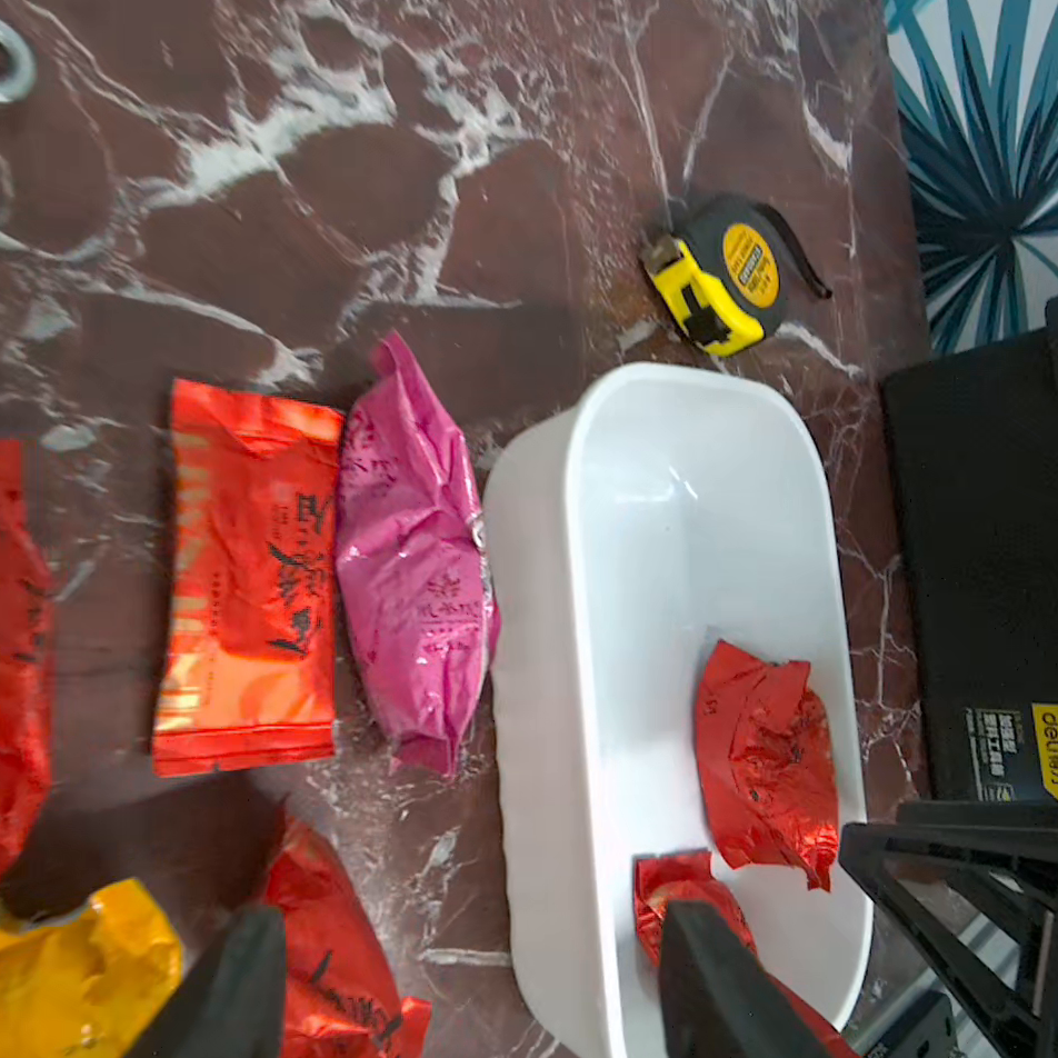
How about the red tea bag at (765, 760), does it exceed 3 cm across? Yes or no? Yes
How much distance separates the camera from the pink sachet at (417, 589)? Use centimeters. It's roughly 22.5 cm from the lens.
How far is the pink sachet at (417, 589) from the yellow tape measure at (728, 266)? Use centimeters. Just about 23.9 cm.
